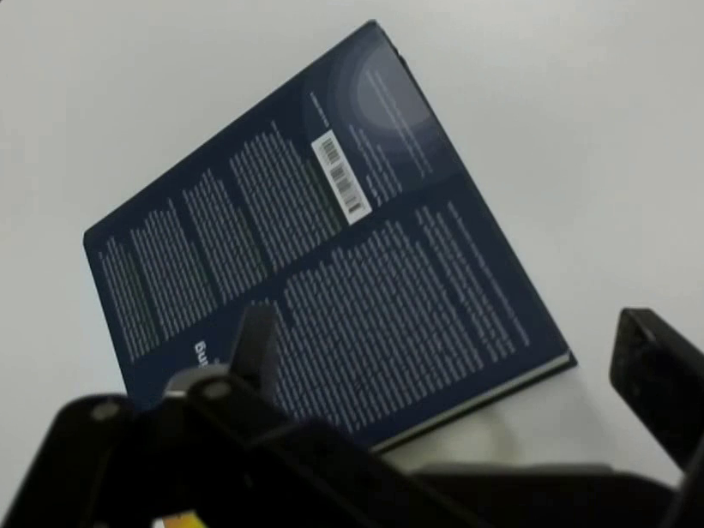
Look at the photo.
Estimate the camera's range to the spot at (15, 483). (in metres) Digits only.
0.463
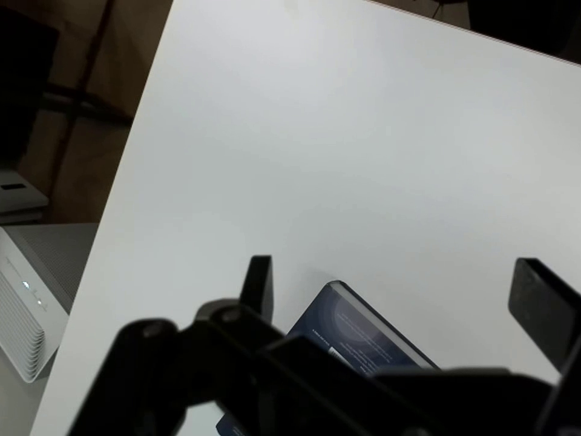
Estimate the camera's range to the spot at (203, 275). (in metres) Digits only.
0.594
